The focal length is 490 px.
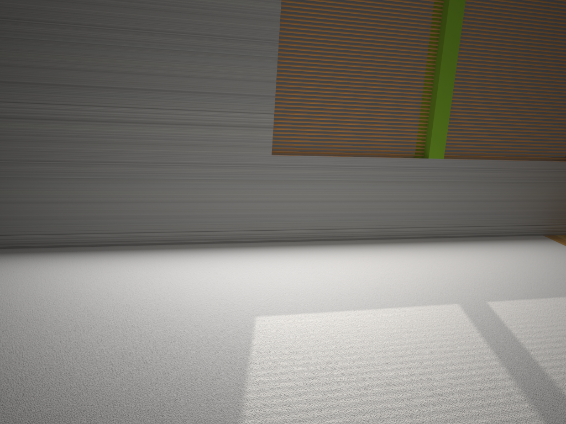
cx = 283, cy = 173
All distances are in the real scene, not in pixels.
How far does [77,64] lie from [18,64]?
1.11 feet

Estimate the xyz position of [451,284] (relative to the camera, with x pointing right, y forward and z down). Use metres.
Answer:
(1.08, 3.13, 0.72)

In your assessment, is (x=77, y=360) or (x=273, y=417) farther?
(x=77, y=360)

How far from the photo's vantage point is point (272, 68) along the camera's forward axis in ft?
11.1

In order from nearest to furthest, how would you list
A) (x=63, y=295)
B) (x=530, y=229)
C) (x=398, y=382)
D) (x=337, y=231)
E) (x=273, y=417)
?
(x=273, y=417) → (x=398, y=382) → (x=63, y=295) → (x=337, y=231) → (x=530, y=229)

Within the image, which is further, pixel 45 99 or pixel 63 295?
pixel 45 99

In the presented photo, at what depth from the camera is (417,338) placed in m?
2.45

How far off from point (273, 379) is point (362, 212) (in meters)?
1.95

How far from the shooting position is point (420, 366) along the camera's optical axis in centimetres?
222

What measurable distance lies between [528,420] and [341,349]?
80 cm

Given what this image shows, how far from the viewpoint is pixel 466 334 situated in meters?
2.52

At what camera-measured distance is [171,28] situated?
317 centimetres

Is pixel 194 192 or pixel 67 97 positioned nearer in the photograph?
pixel 67 97

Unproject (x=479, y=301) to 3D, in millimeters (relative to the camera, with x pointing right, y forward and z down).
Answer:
(1175, 2922, 768)

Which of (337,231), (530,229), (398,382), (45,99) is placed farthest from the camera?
(530,229)

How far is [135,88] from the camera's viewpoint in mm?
3190

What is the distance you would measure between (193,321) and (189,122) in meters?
1.40

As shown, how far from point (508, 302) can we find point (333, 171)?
1.45 meters

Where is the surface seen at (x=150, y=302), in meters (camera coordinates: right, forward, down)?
(-0.72, 2.63, 0.70)

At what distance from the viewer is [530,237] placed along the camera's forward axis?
4.21m

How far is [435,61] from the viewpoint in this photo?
375 cm

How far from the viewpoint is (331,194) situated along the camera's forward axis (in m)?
3.70

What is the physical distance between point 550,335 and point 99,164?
286cm
